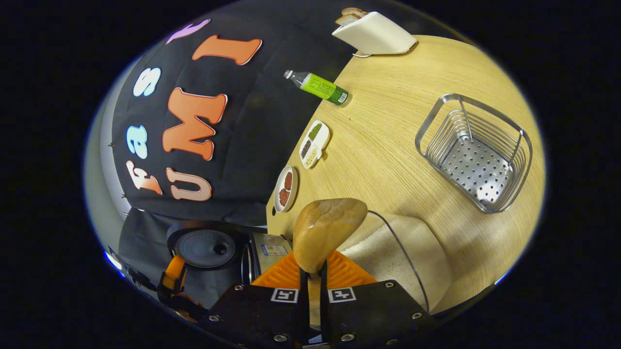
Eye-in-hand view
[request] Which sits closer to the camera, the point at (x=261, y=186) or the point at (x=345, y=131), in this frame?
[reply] Pretty sure it's the point at (x=345, y=131).
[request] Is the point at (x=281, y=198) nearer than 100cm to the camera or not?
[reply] yes
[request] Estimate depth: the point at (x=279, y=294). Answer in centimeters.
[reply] It's roughly 6.0cm from the lens.
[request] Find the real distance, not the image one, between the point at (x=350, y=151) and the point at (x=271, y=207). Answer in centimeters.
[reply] It comes to 64.6cm.
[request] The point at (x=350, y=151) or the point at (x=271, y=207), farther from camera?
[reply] The point at (x=271, y=207) lies farther out.
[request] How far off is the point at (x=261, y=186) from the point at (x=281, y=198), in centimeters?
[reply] It's about 27.3cm.
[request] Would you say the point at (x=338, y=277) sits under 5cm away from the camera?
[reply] no
